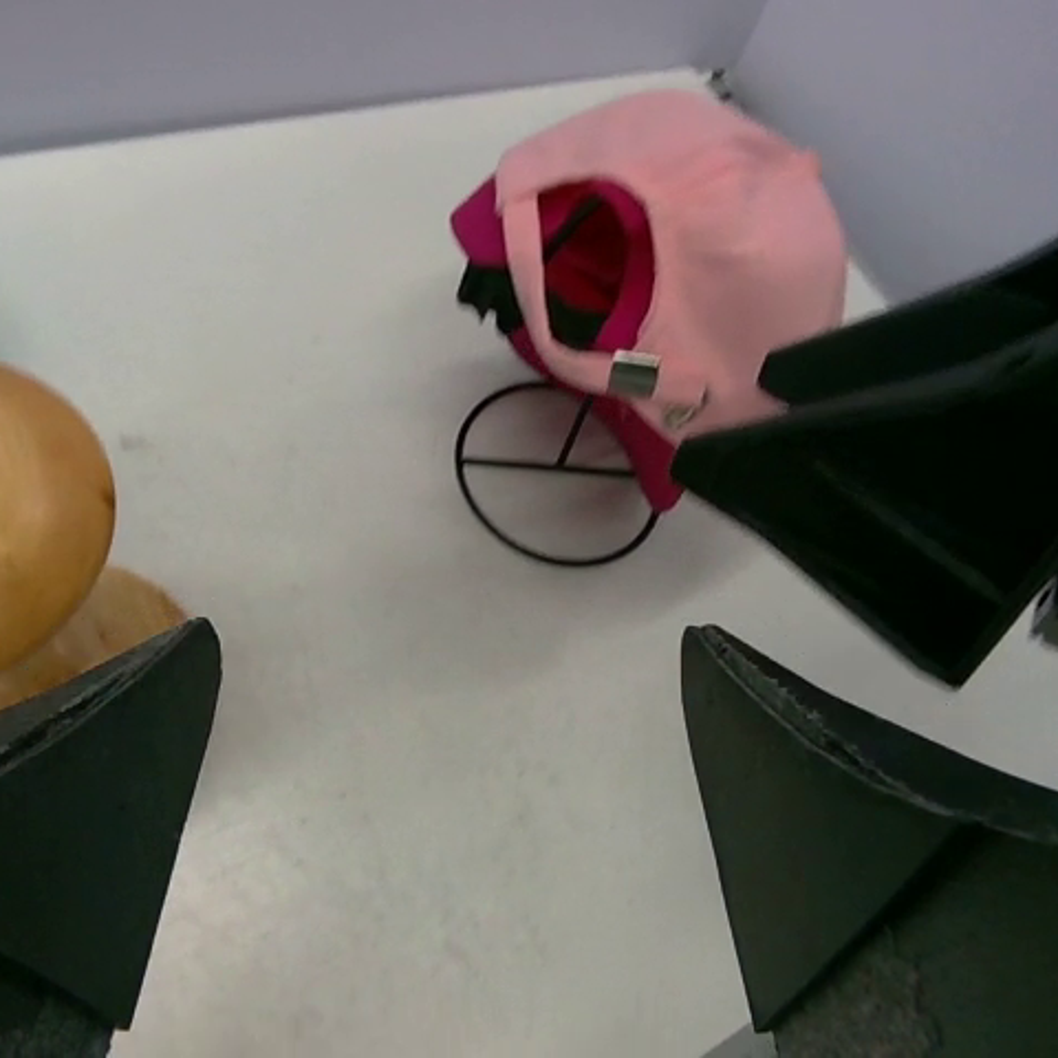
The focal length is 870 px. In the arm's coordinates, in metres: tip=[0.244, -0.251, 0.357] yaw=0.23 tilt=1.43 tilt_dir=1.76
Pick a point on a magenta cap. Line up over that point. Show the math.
Magenta cap: at (587, 252)
Going straight down, the gripper lands at: (314, 909)
Error right in the image ≈ 0.083 m
Error up in the image ≈ 0.263 m
Image right, in the arm's axes = (cos(yaw), sin(yaw)) = (cos(0.23), sin(0.23)) = (0.974, 0.228)
Image up, in the arm's axes = (-sin(yaw), cos(yaw)) = (-0.228, 0.974)
Move = error right * image right + error up * image up = 0.083 * (0.974, 0.228) + 0.263 * (-0.228, 0.974) = (0.021, 0.275) m
Goal = tip + move = (0.244, -0.251) + (0.021, 0.275) = (0.265, 0.024) m
Distance to move = sqrt(0.021^2 + 0.275^2) = 0.276 m
Already lined up (within 0.02 m)? 0.276 >= 0.02, so no
